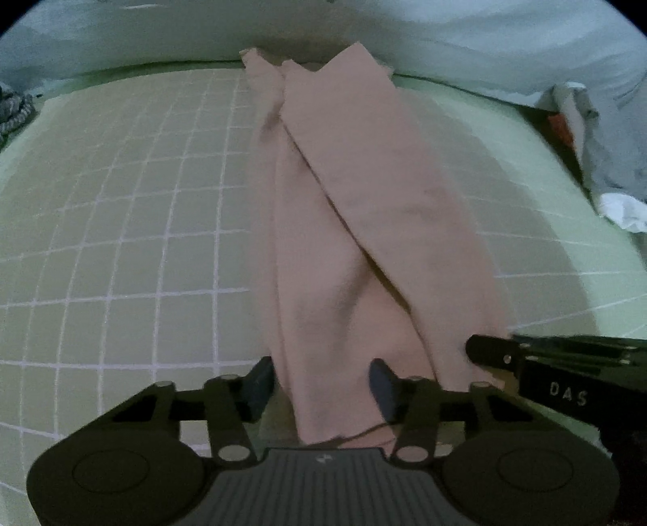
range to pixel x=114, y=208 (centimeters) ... 18.8
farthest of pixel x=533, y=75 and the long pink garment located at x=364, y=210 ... pixel x=533, y=75
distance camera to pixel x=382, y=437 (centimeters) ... 14.0
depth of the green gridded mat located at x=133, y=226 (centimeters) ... 18.4
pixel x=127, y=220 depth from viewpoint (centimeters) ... 18.6
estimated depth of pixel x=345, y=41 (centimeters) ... 30.5
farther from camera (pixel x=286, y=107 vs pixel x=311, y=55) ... pixel x=311, y=55
